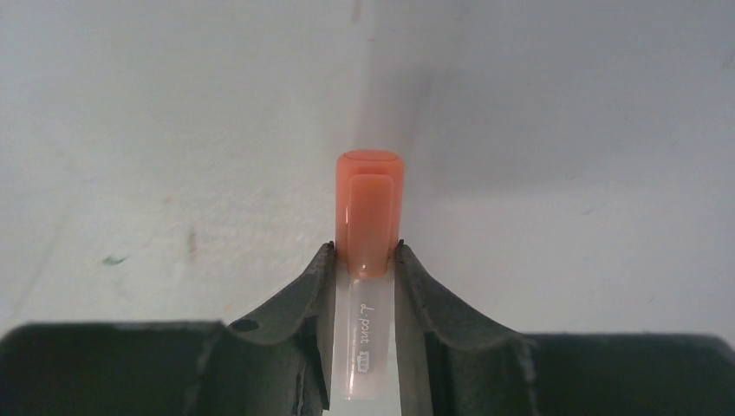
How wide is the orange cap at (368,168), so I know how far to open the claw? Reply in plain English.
To grasp the orange cap at (368,168), the gripper must open about 2.2 cm.

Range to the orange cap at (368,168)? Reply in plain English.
The picture puts the orange cap at (368,168) at a depth of 12.2 cm.

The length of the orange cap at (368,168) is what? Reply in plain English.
The estimate for the length of the orange cap at (368,168) is 4.6 cm.

